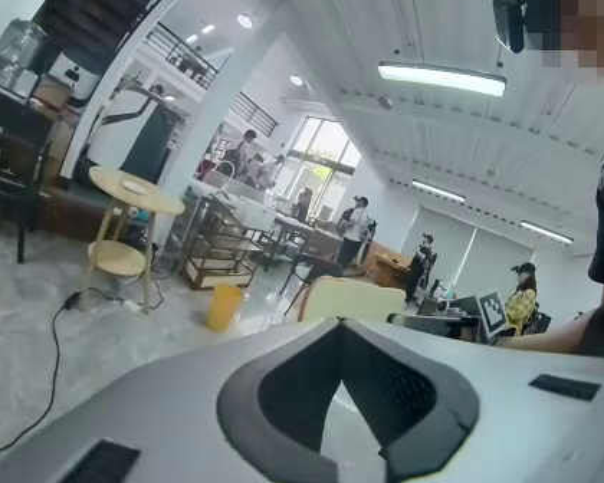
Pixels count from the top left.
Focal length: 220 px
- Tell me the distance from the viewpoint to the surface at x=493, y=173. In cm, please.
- 251.9 cm.
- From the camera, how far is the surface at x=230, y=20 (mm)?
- The depth is 4522 mm.
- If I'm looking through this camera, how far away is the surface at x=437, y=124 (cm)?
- The surface at x=437, y=124 sits about 201.1 cm away.
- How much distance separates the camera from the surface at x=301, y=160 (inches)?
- 188.0 in or so.
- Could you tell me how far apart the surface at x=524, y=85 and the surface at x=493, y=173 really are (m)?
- roughly 1.974 m
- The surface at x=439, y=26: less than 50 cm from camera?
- No.
